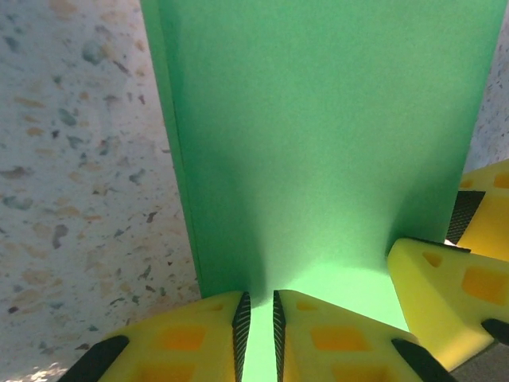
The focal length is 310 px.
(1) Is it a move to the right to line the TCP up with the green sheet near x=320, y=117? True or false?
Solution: True.
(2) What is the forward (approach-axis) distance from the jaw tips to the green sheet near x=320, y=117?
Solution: 13 mm.
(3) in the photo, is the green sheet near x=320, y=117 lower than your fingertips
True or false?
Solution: False.
